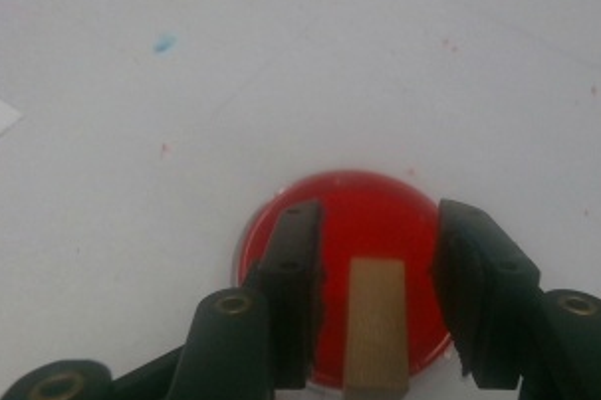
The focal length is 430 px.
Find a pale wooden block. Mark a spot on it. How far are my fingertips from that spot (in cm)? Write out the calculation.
Where the fingertips would meet: at (378, 256), depth ≈ 11.2 cm
Pale wooden block: at (375, 329), depth ≈ 9.3 cm
Forward = object depth − fingertip depth = 9.3 − 11.2 = -1.9 cm
Right of the fingertips ≈ -0.2 cm
Down from the fingertips ≈ 1.5 cm
Total distance = √(forward² + right² + down²) = √((-1.9)² + (-0.2)² + 1.5²) = 2.4 cm
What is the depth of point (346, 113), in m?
0.190
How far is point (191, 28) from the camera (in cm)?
20.7
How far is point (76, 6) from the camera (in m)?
0.207
